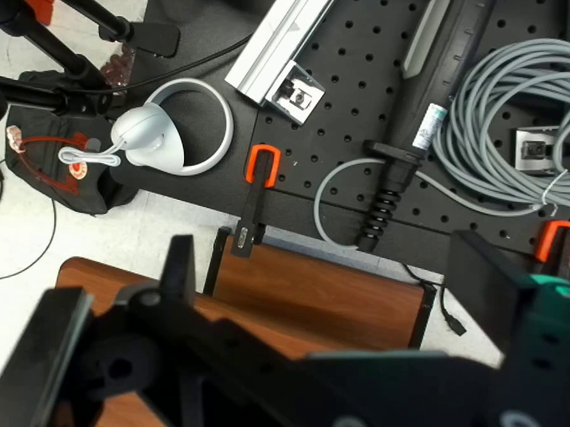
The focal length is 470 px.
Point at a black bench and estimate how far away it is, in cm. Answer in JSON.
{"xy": [359, 50], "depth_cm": 45.9}
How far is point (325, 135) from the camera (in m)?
0.470
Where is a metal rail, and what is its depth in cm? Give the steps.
Location: (289, 25)
Opposite edges: (268, 11), (308, 37)
Size in pixels = sqrt((308 - 268)^2 + (37 - 11)^2) = 48 px
Actual size: about 4.6 cm
Distance from the camera = focal length * actual size / size in pixels = 470 * 4.6 / 48 = 45.0 cm
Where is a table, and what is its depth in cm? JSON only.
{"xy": [98, 277], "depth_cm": 47.1}
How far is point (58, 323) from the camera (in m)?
0.101
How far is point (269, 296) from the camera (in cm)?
115.1
